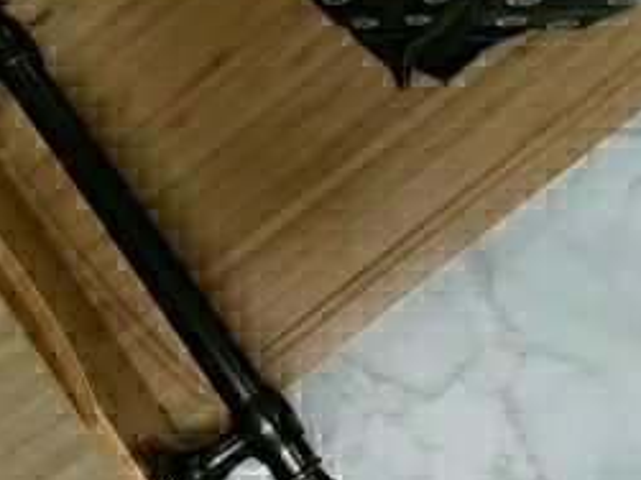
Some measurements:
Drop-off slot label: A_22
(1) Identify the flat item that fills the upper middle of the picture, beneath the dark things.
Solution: It is a brown wooden board with a groove near its edge.
(2) Where along the depth axis is pixel (29, 256), counting from the camera? [m] Reply in plain English.
Solution: The camera is 0.379 metres from pixel (29, 256).
(3) Which is nearer to us in this shot, the point @ (131, 236) or pixel (128, 98)? Reply in plain English.
Solution: Closer: the point @ (131, 236)
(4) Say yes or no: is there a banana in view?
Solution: No, there is no banana in view.
(5) I'm checking: pixel (139, 330) further than 0.58 metres from the camera?
Solution: no
(6) Any idea how far pixel (105, 118) is from the point @ (131, 236)? [m] Reply in plain English.
Solution: I get 0.102 metres.
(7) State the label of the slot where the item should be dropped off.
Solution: The item should be dropped off at slot A_22.
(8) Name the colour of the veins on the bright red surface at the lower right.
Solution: The surface is white, with grey veins.
